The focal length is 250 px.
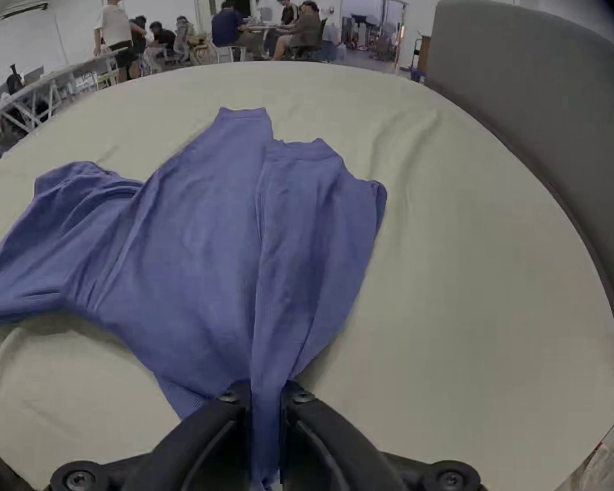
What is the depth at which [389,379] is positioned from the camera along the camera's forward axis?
0.456 ft

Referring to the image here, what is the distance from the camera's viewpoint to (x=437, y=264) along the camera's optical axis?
206 mm

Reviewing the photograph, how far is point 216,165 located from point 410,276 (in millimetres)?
192

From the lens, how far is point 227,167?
20.5 centimetres

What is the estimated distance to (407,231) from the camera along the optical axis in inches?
9.00

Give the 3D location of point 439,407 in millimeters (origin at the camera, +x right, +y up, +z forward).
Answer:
(95, -103, 128)

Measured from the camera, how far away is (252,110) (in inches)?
14.70

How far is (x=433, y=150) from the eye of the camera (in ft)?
1.256

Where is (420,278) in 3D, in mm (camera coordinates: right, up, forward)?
(95, -25, 193)

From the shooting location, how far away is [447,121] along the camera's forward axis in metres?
0.556

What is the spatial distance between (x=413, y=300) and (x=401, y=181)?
0.545 feet

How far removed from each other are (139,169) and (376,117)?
1.404 ft

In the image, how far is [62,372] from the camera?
0.099 m

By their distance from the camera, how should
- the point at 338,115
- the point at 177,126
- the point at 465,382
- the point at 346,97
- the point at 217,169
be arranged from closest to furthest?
the point at 465,382 < the point at 217,169 < the point at 177,126 < the point at 338,115 < the point at 346,97

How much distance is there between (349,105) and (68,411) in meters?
0.638

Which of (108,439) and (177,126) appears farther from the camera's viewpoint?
(177,126)

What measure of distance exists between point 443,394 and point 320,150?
0.271 meters

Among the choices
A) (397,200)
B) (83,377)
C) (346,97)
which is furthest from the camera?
(346,97)

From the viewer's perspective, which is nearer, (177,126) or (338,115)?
(177,126)

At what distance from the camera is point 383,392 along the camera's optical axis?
5.26 inches

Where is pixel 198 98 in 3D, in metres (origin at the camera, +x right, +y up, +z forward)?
(-0.239, 0.361, 0.488)

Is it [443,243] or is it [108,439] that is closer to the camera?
[108,439]

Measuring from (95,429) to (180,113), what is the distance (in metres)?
0.529
